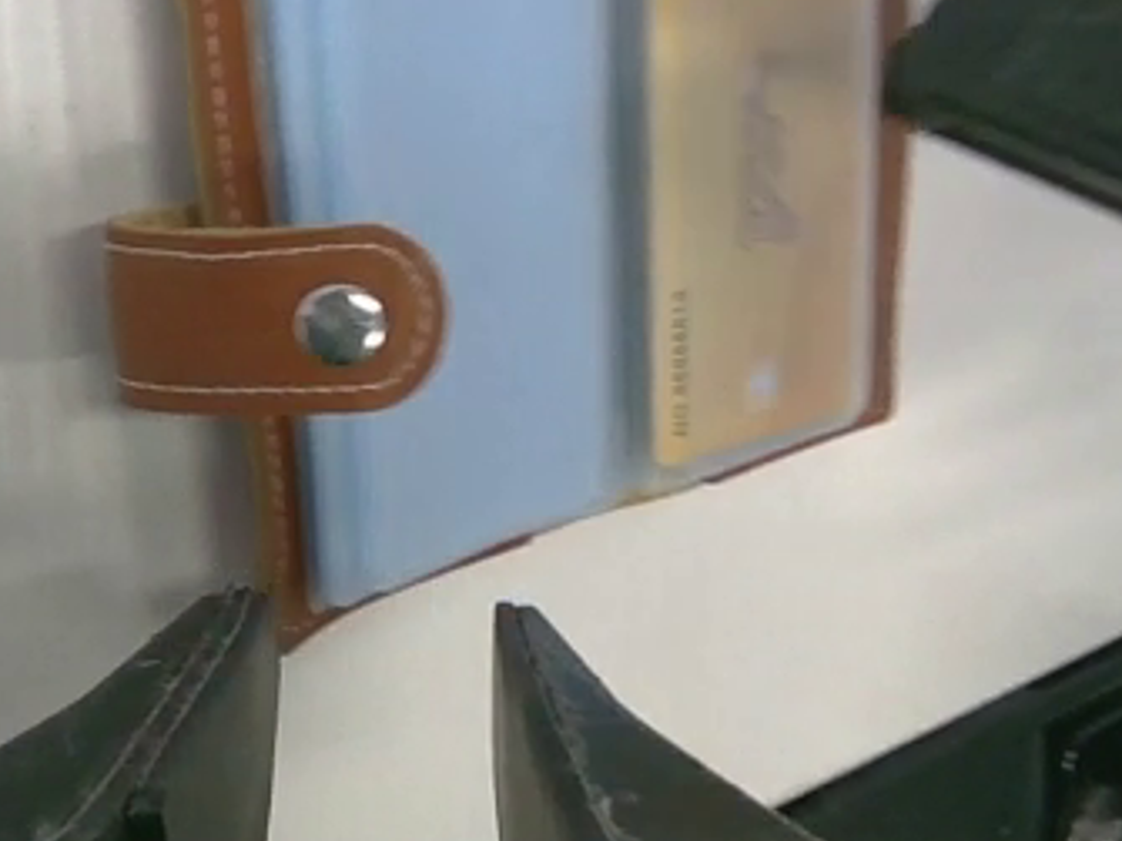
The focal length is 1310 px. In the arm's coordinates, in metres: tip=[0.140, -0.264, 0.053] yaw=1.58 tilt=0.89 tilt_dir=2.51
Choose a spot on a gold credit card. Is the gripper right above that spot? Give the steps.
Gold credit card: at (768, 199)
Where the gripper would land: (188, 530)
Error right in the image ≈ 0.108 m
Error up in the image ≈ 0.046 m
Image right, in the arm's axes = (cos(yaw), sin(yaw)) = (cos(1.58), sin(1.58)) = (-0.009, 1.000)
Image up, in the arm's axes = (-sin(yaw), cos(yaw)) = (-1.000, -0.009)
Move = error right × image right + error up × image up = 0.108 × (-0.009, 1.000) + 0.046 × (-1.000, -0.009) = (-0.047, 0.108) m
New position = tip + move = (0.140, -0.264) + (-0.047, 0.108) = (0.093, -0.156) m
Distance to move = √((-0.047)² + 0.108²) = 0.118 m
Lined up (within 0.02 m)? 0.118 ≥ 0.02, so no
